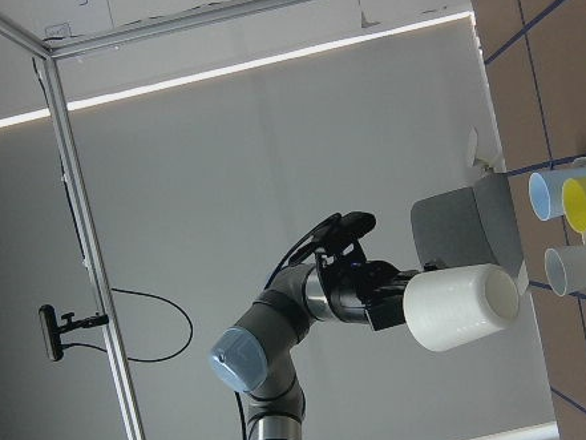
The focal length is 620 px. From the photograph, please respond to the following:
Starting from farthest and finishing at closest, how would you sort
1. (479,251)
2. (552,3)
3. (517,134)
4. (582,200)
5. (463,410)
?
(463,410), (479,251), (517,134), (552,3), (582,200)

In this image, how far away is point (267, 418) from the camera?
81.6 cm

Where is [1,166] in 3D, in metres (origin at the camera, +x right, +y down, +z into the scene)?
(-1.206, -0.220, 2.569)

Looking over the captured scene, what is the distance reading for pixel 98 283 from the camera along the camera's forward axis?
1.358 meters

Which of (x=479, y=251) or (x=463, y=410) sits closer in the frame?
(x=479, y=251)

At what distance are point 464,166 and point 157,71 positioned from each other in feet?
4.353

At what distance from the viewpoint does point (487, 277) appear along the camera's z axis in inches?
23.29

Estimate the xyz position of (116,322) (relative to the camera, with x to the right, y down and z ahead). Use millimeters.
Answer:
(-395, 229, 1371)

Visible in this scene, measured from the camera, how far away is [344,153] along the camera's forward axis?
8.422ft

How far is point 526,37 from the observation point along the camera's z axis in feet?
3.601

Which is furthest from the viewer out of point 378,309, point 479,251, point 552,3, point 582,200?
point 479,251

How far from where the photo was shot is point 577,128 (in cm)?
97.9

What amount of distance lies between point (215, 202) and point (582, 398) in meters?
1.716

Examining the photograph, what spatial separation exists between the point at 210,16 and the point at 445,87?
1.391 meters

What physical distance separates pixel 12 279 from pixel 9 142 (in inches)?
22.35

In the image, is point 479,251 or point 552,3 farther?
point 479,251

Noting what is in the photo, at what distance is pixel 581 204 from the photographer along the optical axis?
2.759ft

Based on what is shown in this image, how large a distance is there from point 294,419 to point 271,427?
40mm

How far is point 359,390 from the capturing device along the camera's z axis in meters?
2.544

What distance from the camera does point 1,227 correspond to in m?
2.567

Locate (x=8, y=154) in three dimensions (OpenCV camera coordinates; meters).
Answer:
(-1.176, -0.269, 2.568)

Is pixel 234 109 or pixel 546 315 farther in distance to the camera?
pixel 234 109

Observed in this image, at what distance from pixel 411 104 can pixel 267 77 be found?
0.599 metres
